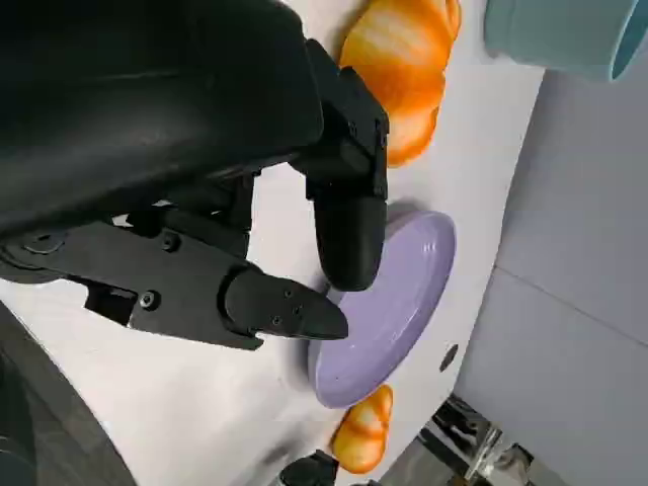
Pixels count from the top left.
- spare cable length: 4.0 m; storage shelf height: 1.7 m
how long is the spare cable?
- 4.0 m
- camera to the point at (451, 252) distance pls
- 390 mm
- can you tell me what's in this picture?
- a black robot gripper hovers over a white table with a purple plate, some orange-and-cream bread-like items and a teal cup on it.
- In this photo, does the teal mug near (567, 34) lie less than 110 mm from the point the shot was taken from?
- no
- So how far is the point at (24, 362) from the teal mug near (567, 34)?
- 1039 mm
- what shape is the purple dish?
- oval
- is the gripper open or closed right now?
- partly open
